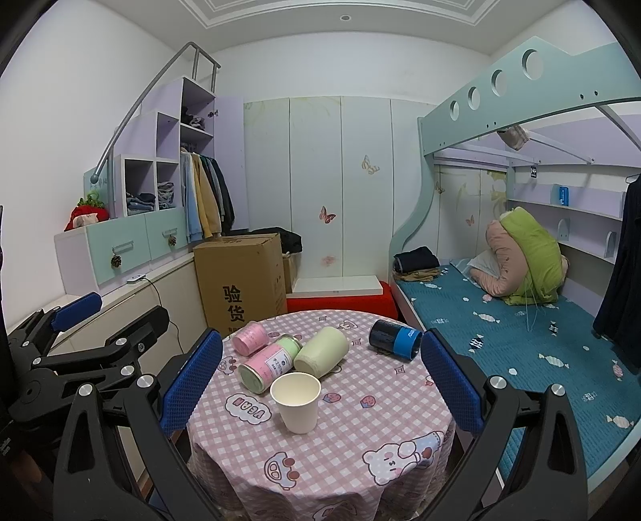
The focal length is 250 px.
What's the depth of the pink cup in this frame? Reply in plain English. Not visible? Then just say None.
The pink cup sits about 0.543 m away.
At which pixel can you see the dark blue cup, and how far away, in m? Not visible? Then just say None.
395,340, 0.500 m
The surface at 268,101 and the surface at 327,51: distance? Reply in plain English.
Around 0.704 m, point to point.
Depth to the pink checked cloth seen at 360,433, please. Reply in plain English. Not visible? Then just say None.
Approximately 0.324 m.
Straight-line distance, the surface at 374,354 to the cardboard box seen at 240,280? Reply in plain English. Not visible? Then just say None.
The distance is about 0.946 m.
